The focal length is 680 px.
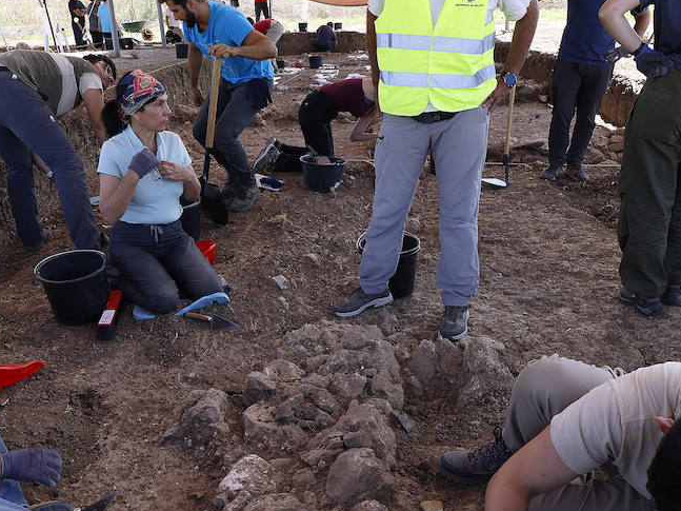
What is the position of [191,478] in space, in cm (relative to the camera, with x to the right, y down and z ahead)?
(-58, 86, 255)

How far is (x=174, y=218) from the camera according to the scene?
3.85 metres

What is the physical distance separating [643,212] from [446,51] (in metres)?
1.31

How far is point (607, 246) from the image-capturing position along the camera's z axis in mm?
4673

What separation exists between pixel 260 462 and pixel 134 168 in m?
1.82

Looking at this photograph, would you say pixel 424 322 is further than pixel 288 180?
No

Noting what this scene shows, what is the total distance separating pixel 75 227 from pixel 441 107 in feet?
7.77

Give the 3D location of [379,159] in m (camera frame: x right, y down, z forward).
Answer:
(0.18, -0.46, 3.42)

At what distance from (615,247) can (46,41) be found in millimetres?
13295

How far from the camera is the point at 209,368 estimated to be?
3.31 metres

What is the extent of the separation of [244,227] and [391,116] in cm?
215

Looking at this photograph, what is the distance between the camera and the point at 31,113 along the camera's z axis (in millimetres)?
3995

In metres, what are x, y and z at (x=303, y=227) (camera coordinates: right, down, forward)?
(-0.28, -0.20, 5.11)

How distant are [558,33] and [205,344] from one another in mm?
12942

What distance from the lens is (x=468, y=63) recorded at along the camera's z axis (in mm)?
3165

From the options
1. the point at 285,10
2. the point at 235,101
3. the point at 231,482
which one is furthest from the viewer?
the point at 285,10

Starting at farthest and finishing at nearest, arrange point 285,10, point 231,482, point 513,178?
1. point 285,10
2. point 513,178
3. point 231,482

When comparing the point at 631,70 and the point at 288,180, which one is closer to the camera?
the point at 288,180

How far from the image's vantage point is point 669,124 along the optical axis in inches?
132

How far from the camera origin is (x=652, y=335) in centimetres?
345

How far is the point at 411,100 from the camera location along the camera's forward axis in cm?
323

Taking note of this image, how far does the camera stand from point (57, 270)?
381 cm

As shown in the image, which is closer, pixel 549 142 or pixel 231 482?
pixel 231 482
